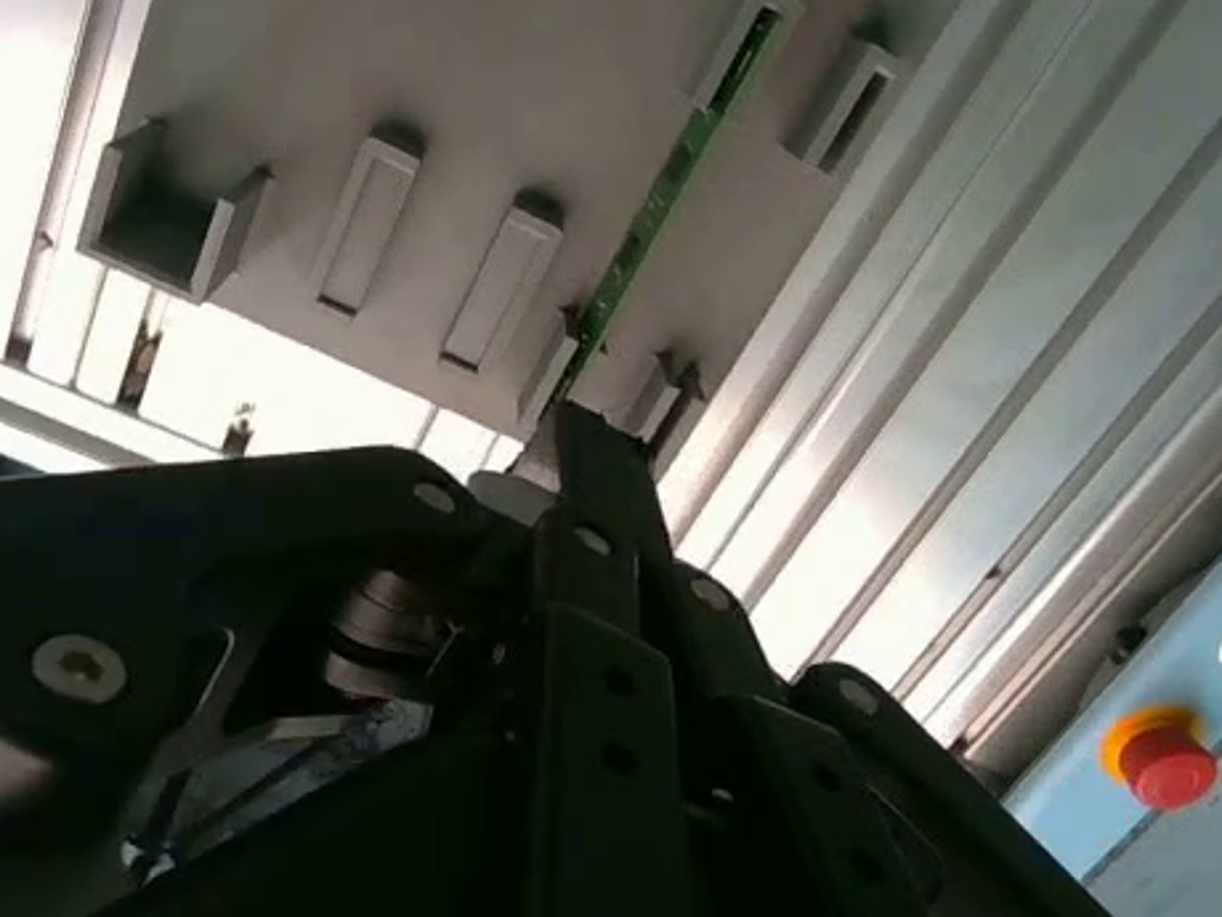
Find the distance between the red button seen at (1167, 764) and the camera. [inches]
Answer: I'd say 14.4in.
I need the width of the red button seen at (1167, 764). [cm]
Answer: About 3.1cm across.
